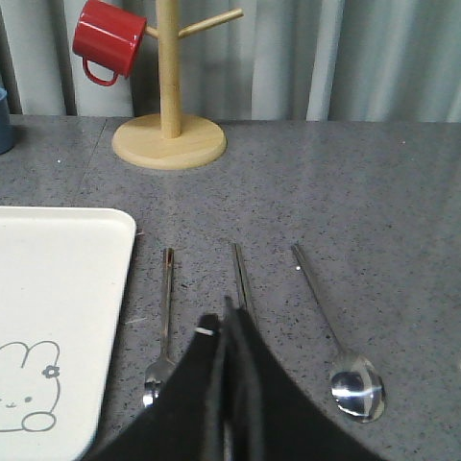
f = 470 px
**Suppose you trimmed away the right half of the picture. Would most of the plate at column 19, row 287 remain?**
yes

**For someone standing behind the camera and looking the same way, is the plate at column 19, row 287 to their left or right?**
left

